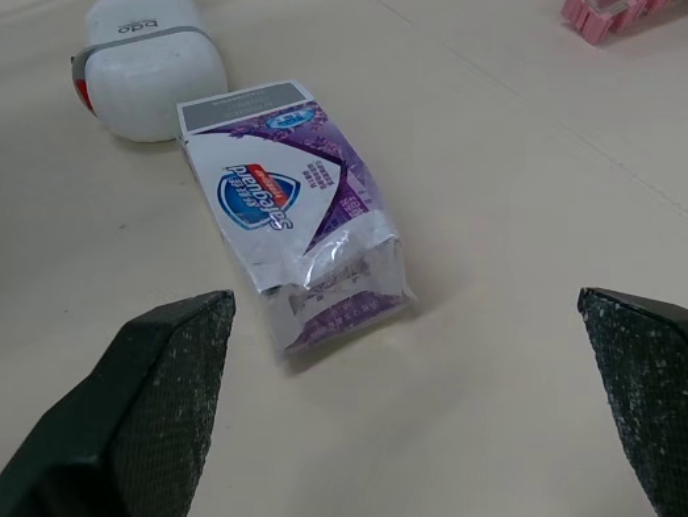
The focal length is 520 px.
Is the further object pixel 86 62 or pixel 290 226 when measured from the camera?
pixel 86 62

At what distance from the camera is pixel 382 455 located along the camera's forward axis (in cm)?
15.6

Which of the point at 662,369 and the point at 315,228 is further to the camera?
the point at 315,228

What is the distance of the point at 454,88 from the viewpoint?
0.284 meters

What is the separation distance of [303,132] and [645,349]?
0.157 meters

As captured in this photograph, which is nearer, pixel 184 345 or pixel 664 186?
pixel 184 345

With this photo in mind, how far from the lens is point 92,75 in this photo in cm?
24.1

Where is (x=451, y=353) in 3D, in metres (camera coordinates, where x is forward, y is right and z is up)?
(0.184, 0.039, -0.034)

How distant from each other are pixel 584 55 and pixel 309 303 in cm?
24.3

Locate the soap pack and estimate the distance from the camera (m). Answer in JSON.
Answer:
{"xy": [299, 213], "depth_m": 0.181}

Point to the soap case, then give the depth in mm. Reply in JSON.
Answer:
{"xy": [147, 62], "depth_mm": 241}

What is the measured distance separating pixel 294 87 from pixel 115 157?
101mm

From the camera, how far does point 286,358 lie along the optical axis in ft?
0.621

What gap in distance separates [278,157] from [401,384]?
9.6 centimetres

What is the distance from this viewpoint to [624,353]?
8.6 cm

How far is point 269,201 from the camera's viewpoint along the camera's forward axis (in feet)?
0.606

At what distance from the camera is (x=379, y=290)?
0.584 ft

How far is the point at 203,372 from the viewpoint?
86 mm

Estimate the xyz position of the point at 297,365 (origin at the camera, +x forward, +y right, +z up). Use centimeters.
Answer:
(18.7, -1.7, -3.9)
